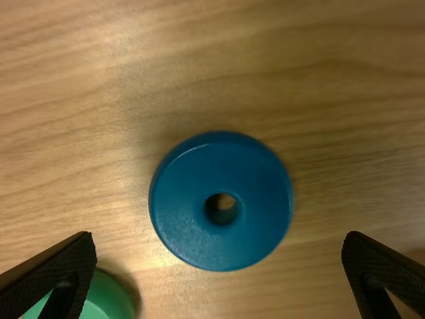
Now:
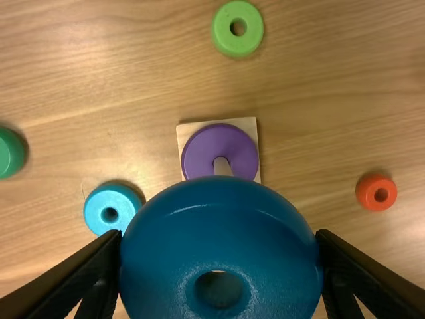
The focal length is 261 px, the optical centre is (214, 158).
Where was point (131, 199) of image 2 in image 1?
out of view
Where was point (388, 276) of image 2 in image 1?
on the gripper
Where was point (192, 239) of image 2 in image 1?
moved
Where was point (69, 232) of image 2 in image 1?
out of view
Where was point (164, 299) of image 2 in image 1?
moved
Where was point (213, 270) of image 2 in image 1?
moved
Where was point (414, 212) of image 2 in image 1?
out of view
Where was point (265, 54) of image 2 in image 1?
out of view
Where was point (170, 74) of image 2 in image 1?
out of view
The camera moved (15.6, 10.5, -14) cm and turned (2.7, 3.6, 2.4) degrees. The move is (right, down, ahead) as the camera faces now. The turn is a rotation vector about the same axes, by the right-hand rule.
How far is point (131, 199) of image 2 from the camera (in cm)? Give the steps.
Same point in image 1: out of view, so can't triangulate
Depth by eye ~ 28.0 cm
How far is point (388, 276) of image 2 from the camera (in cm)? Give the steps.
Same point in image 1: it moves with the camera, so can't triangulate
Depth by eye ~ 5.9 cm
